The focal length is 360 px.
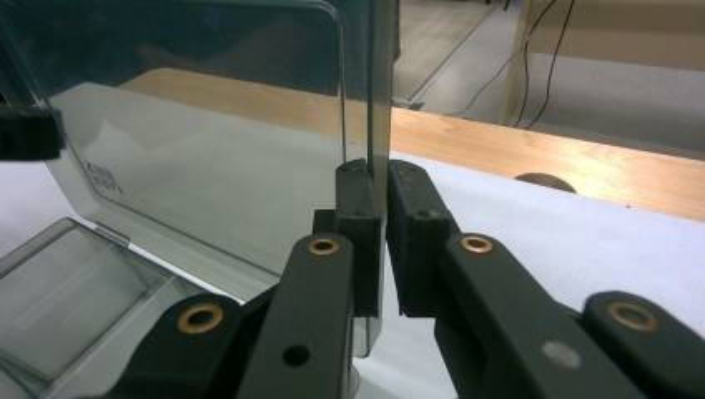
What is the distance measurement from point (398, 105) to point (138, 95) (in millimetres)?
1661

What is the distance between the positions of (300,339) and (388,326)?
0.483 ft

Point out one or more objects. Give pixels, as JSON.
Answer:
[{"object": "lid", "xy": [207, 157]}]

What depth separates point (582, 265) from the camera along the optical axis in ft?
0.670

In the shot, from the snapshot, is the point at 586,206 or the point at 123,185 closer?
the point at 123,185

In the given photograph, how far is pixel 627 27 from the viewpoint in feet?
3.527

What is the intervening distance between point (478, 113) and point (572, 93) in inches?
18.41

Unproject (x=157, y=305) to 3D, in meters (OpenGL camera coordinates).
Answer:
(-0.089, -0.048, -0.164)

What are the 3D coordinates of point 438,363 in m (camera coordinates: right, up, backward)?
(0.041, -0.078, -0.172)

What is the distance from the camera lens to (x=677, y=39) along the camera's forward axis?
3.401 feet

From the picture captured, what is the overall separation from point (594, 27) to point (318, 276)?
4.616 feet

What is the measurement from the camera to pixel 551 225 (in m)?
0.228

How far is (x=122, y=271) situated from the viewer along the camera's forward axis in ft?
0.650

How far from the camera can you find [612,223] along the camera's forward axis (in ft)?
0.735

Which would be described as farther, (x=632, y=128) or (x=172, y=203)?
(x=632, y=128)

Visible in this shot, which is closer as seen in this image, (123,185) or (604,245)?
(123,185)

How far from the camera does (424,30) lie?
2.429 metres

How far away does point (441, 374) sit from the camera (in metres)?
0.168
